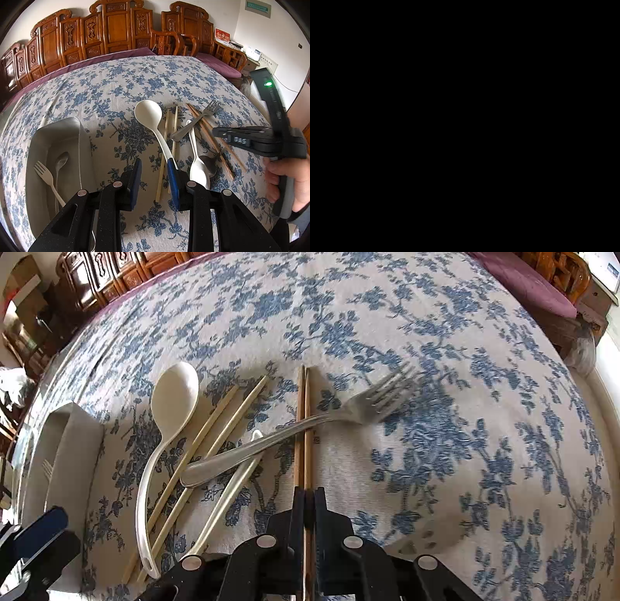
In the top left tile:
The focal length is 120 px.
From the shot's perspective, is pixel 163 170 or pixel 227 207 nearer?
pixel 227 207

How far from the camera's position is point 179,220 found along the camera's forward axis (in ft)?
0.449

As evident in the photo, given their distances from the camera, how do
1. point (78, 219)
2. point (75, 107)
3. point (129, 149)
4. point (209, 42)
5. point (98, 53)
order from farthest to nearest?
point (209, 42), point (98, 53), point (75, 107), point (129, 149), point (78, 219)

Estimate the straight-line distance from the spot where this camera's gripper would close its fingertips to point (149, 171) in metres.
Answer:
0.060

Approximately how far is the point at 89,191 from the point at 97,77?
1.252 ft

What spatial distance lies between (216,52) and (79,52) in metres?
1.526

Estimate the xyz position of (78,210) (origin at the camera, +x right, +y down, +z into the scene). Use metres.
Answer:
(-0.045, 0.046, 0.047)

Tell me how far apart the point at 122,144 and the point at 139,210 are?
0.117 meters

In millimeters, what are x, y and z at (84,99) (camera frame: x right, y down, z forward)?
(-197, -91, 282)

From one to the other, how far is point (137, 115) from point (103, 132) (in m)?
0.075

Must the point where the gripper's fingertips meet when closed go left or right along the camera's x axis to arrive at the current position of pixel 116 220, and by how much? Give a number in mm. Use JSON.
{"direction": "left", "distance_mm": 20}

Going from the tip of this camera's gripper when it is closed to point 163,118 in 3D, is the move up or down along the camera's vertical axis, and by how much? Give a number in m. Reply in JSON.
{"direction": "up", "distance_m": 0.063}

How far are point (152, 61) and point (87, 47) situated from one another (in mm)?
843

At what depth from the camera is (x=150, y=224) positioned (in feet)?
0.429

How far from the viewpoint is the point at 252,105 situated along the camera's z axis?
0.346 m

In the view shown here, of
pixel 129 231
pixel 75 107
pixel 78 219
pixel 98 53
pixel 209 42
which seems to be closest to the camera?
pixel 78 219

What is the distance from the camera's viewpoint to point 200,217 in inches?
1.85

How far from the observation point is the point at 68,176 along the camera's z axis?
158 millimetres

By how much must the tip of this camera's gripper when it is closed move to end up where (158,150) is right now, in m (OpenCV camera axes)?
(0.007, -0.003, 0.077)

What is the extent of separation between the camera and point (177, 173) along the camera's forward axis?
93 millimetres

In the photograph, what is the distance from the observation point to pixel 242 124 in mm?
269

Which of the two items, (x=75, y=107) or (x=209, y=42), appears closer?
(x=75, y=107)

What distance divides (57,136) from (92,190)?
5.49 inches

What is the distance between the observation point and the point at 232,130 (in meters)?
0.148

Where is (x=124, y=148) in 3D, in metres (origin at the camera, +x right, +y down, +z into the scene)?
(-0.054, 0.029, 0.205)

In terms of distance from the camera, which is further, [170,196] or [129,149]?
[129,149]

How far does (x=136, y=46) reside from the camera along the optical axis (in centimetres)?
94.5
